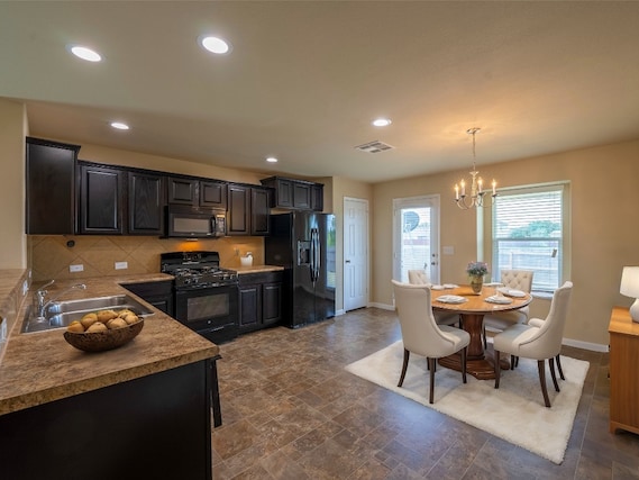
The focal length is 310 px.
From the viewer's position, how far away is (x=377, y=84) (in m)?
2.21

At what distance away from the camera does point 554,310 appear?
243 centimetres

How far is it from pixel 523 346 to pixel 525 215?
8.02 ft

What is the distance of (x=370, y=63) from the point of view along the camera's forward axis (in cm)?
195

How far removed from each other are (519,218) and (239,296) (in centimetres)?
416

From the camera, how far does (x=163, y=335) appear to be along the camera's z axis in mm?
1561

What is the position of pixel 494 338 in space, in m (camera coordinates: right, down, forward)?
(1.63, 0.92, 2.79)

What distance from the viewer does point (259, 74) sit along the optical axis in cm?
213

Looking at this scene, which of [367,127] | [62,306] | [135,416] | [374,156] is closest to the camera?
[135,416]

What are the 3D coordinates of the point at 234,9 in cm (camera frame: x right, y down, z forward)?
(-42, -113, 153)

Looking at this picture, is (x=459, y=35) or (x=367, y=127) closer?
(x=459, y=35)

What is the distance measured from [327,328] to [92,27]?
13.6ft

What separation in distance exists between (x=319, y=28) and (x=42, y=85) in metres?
2.13

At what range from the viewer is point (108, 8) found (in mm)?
1552

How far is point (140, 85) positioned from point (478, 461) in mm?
3428

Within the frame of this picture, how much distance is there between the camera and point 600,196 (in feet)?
11.7

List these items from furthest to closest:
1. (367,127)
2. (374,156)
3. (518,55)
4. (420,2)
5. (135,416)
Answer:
(374,156) > (367,127) > (518,55) > (420,2) > (135,416)

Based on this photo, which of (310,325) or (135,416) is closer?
(135,416)

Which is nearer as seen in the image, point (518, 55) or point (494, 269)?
point (518, 55)

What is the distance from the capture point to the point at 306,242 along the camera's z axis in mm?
4979

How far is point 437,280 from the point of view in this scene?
204 inches

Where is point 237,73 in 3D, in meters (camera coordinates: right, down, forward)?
(-0.55, -1.13, 2.12)

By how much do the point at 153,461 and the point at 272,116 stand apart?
2552 mm
